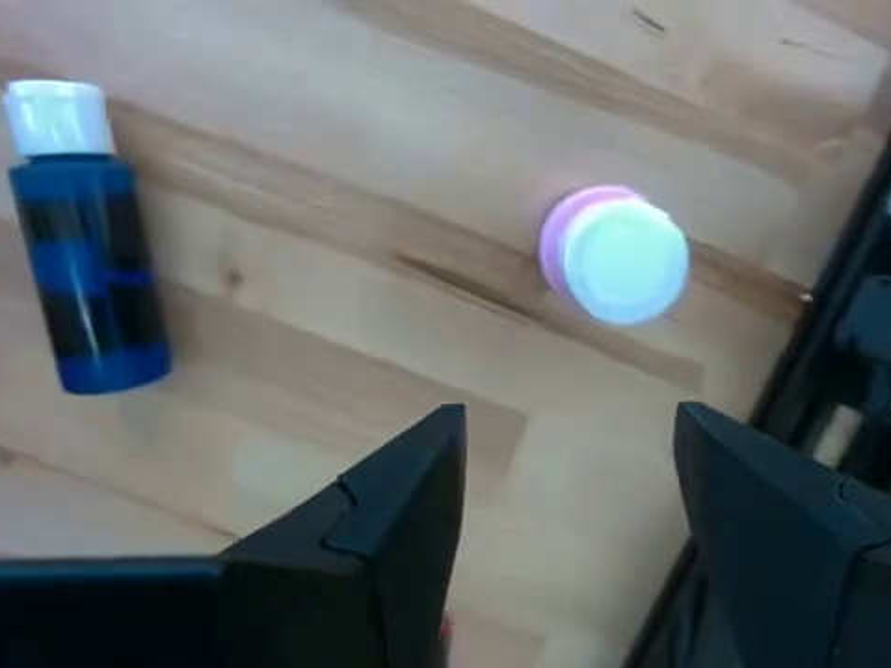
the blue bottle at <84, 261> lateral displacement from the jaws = 15.2 centimetres left
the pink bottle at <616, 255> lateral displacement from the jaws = 0.8 centimetres right
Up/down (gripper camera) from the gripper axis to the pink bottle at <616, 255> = up
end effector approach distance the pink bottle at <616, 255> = 2.9 centimetres
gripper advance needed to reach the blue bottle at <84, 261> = 9.1 centimetres
